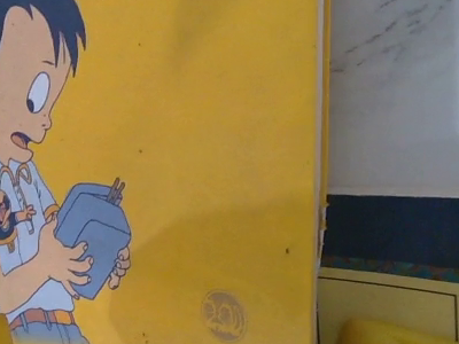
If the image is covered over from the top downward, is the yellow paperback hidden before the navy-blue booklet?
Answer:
yes
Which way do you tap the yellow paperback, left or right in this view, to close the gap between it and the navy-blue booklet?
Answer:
right
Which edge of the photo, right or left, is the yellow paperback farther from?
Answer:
right
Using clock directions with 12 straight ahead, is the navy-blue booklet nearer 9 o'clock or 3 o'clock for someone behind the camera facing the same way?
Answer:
3 o'clock
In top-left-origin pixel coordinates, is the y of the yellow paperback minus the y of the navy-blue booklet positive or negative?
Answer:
negative
